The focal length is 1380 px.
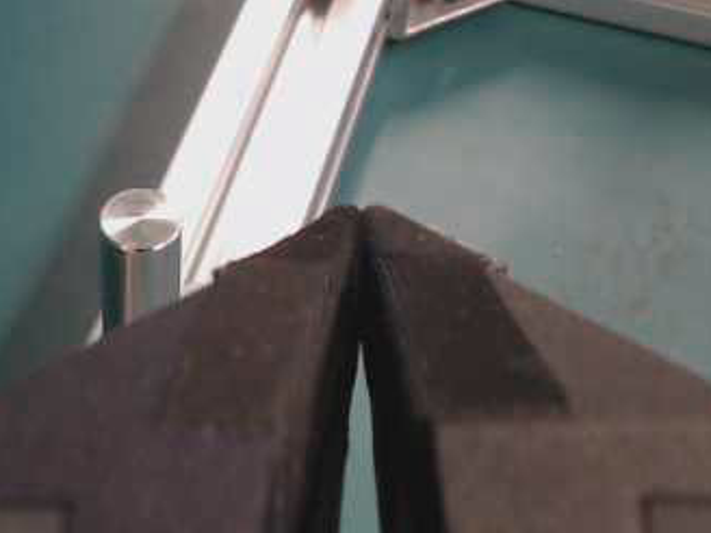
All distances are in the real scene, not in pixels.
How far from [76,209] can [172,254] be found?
4.43 inches

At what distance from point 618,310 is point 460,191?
181mm

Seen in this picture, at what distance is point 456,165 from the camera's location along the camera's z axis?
1.069 feet

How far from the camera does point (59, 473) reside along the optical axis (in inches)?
2.70

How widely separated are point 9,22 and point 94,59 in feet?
0.081

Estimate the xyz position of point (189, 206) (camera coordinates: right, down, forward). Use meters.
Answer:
(-0.033, -0.012, 0.272)

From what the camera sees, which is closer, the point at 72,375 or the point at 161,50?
the point at 72,375

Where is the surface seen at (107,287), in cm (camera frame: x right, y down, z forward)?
(-3.6, 0.3, 20.0)

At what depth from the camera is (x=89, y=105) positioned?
32.4 cm

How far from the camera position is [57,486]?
0.221 feet

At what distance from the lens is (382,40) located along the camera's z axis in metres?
0.340

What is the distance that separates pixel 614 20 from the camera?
36.2 cm

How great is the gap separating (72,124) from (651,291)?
0.700 ft

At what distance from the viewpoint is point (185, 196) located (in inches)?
10.80

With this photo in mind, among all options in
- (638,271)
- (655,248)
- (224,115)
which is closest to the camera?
(638,271)

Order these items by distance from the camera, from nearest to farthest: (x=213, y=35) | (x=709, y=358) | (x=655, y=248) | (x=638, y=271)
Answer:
(x=709, y=358) < (x=638, y=271) < (x=655, y=248) < (x=213, y=35)

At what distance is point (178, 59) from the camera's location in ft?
1.107

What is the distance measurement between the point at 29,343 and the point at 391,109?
8.00 inches

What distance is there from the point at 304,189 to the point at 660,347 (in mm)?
161

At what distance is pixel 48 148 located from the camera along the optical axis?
314 mm

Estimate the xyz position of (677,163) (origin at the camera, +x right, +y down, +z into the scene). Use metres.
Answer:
(0.078, -0.025, 0.335)

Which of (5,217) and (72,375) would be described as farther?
(5,217)

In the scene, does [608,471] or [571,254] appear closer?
[608,471]
